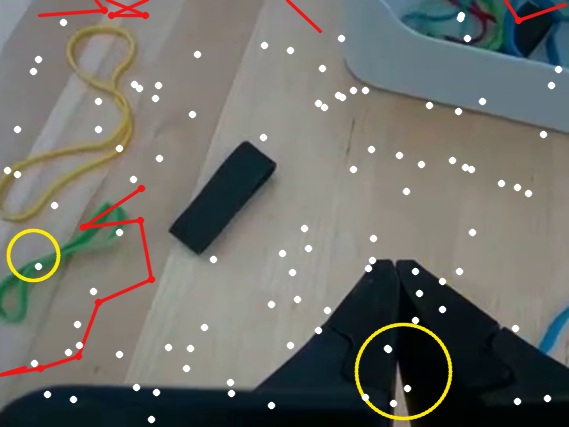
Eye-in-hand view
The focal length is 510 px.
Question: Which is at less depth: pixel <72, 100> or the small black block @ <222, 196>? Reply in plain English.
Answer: Of pixel <72, 100> and the small black block @ <222, 196>, the shallower in depth is the small black block @ <222, 196>.

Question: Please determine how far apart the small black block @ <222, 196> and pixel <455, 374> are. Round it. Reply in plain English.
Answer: The 3D distance between the small black block @ <222, 196> and pixel <455, 374> comes to 20 centimeters.

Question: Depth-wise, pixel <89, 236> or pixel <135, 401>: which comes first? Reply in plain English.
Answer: Looking at pixel <89, 236> and pixel <135, 401>, the camera sits closer to pixel <135, 401>.

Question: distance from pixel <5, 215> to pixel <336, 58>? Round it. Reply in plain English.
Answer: The actual distance between pixel <5, 215> and pixel <336, 58> is close to 20 centimeters.

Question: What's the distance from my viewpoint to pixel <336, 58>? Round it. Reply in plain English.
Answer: In camera coordinates, pixel <336, 58> has a depth of 30 centimeters.

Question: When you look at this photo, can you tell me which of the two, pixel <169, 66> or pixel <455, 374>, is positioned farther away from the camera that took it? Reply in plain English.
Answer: Of pixel <169, 66> and pixel <455, 374>, the more distant from the viewpoint is pixel <169, 66>.

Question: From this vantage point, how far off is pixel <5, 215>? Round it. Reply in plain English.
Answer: From where the picture was taken, pixel <5, 215> is about 27 centimeters away.

